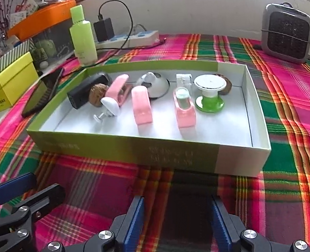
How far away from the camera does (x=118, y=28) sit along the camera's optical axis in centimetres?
59.4

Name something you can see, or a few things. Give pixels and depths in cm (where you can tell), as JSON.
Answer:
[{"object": "brown nut", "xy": [228, 85]}, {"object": "grey grilled heater", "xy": [287, 34], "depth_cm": 26.8}, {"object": "shallow cardboard tray", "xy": [147, 156], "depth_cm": 13.8}]

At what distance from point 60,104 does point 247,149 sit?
0.231 metres

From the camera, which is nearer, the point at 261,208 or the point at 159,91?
the point at 261,208

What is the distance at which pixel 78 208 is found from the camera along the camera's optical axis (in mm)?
130

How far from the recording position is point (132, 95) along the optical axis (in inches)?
7.59

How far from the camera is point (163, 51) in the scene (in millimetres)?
369

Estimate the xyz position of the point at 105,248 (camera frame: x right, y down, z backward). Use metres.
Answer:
(-0.024, 0.054, -0.065)

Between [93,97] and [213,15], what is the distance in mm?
504

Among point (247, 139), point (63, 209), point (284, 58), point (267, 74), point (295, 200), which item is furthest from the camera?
point (284, 58)

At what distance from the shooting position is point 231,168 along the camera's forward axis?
0.123 meters

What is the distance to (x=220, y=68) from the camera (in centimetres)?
21.6

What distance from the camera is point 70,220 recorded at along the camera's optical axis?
123mm

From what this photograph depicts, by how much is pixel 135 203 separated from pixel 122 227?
0.076 feet

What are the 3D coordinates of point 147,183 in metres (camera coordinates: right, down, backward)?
(-0.006, 0.046, -0.139)

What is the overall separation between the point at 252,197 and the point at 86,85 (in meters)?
0.239

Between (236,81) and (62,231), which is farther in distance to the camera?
(236,81)

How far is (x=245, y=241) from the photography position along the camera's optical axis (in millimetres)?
61
